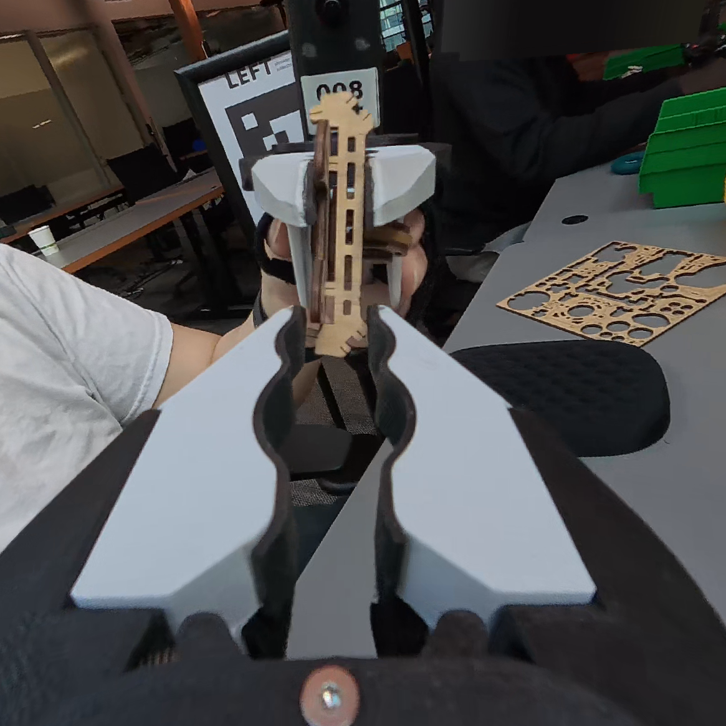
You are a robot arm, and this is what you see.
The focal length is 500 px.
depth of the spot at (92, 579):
6.4 cm.
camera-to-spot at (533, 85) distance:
93.8 cm.
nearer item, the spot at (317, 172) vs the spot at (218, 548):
The spot at (218, 548).
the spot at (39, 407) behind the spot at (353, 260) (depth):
20.6 cm.
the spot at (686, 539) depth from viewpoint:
28.2 cm.
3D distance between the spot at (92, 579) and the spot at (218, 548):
1.6 cm.
